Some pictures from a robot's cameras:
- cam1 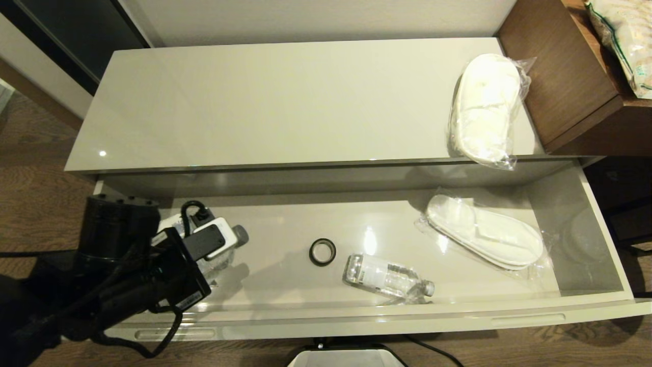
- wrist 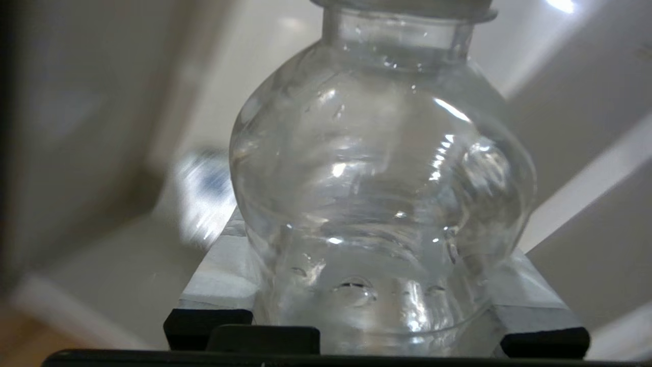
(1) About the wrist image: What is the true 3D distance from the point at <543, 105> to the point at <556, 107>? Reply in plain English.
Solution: They're about 11 mm apart.
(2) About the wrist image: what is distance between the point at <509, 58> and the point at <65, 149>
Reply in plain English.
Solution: I get 363 mm.
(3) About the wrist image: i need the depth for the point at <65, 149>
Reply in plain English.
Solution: It's 247 mm away.
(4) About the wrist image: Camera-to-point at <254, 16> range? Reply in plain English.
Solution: Looks like 305 mm.
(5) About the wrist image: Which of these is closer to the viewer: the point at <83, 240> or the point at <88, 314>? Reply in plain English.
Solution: Going with the point at <88, 314>.
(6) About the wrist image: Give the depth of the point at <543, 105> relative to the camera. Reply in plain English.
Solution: Estimated at 286 mm.
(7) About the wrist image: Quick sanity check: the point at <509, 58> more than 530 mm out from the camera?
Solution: No.
